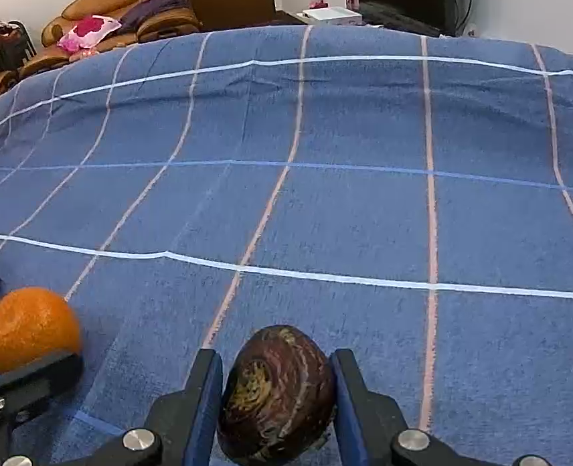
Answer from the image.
- depth of the dark brown fruit at (277, 407)
- Around 96 millimeters
- depth of pixel (564, 296)
- Around 154 millimeters
- depth of pixel (54, 450)
- Around 128 millimeters
- depth of pixel (541, 367)
- Around 131 millimeters
